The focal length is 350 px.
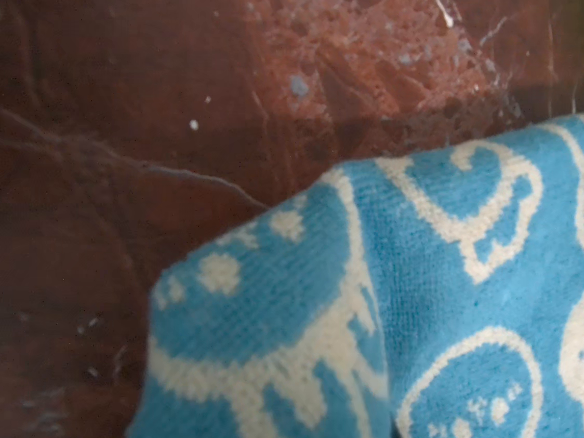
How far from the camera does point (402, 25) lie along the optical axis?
0.096 m

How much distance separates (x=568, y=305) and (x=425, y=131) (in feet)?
0.233

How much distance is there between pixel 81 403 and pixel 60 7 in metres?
0.078

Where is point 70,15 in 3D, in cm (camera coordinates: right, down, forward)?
(-4.4, -3.9, 7.8)

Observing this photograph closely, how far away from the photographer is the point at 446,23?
0.325 feet

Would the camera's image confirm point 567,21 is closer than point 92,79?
No

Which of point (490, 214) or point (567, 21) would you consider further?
point (567, 21)

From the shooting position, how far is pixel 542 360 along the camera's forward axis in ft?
0.339

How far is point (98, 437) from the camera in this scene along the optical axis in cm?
8.7

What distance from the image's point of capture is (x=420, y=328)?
0.087m

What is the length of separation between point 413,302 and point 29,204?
0.085m

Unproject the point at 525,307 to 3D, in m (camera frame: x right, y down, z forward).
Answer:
(0.071, 0.025, 0.098)

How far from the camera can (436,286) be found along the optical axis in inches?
3.34

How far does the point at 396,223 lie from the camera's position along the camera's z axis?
7.8 cm

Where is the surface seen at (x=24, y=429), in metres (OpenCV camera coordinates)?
(-0.055, 0.041, 0.083)

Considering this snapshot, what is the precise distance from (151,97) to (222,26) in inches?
0.88

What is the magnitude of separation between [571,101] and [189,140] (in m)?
0.130

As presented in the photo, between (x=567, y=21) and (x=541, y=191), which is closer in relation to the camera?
(x=541, y=191)

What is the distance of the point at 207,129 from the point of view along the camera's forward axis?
8.6 cm

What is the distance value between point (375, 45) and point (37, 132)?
8.1 cm

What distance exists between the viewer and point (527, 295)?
97mm
